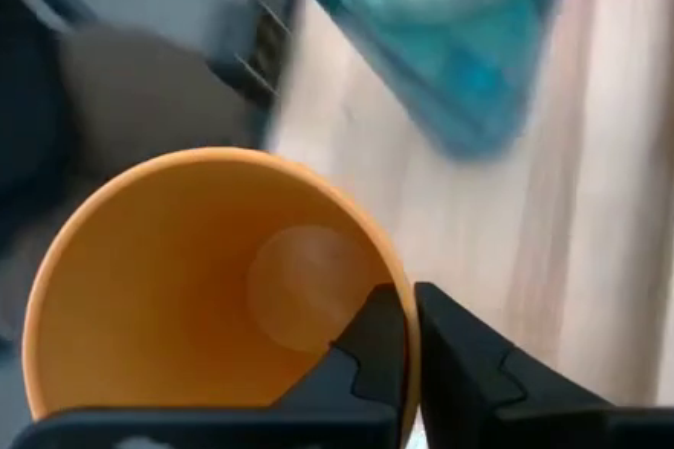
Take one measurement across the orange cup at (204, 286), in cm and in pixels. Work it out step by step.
Actual size ≈ 7.4 cm
Edges: (36, 277), (413, 298)
Size in the image = √((413 − 36)² + (298 − 277)²) = 378 px
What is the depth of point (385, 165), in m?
0.29
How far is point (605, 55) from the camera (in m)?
0.26
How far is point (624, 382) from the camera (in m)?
0.23
